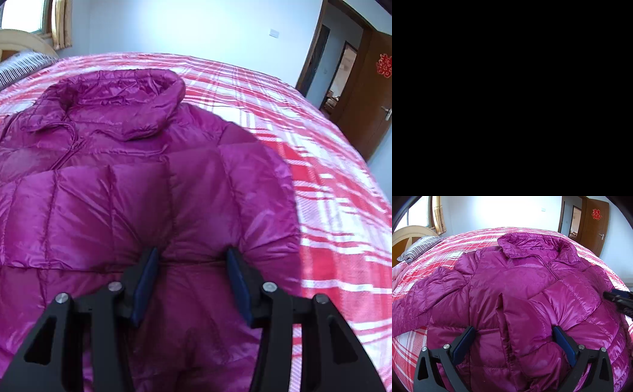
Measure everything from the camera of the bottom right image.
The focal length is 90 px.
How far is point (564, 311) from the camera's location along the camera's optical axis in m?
0.106

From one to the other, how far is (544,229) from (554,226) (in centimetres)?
27.6

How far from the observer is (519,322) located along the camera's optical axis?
0.084 metres

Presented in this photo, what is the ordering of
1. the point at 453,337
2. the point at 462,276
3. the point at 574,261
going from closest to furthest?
the point at 453,337 < the point at 462,276 < the point at 574,261

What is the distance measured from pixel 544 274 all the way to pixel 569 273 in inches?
2.66

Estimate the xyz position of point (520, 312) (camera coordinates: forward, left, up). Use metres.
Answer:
(0.089, -0.007, -0.013)

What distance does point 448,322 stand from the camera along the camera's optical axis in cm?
9.3

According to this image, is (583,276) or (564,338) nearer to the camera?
(564,338)

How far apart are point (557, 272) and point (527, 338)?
168 millimetres

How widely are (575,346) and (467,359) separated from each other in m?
0.107

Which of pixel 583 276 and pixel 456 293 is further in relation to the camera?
pixel 583 276

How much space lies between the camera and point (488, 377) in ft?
0.206

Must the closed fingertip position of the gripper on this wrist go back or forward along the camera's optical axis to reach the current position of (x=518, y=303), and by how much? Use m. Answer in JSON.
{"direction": "back", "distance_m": 0.035}

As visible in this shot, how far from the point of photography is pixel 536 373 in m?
0.060

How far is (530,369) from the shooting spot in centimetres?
6.3

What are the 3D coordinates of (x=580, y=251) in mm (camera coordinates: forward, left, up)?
(390, -403, 290)

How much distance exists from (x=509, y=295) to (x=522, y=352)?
7.6 cm

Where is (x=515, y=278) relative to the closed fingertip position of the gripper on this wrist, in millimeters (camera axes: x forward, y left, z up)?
(22, -3, 70)

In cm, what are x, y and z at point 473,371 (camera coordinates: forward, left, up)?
(6.6, 4.0, -7.2)

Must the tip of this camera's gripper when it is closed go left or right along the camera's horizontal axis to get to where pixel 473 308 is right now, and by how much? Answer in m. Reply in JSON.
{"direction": "left", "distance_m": 0.050}

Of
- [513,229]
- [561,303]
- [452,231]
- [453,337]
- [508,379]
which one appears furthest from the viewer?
[452,231]

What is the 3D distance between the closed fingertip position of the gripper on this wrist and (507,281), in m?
0.066

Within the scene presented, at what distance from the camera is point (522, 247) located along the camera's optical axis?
0.262 metres

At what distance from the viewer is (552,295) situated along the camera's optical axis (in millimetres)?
114

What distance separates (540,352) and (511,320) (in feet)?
0.136

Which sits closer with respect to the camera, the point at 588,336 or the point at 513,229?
the point at 588,336

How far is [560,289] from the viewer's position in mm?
121
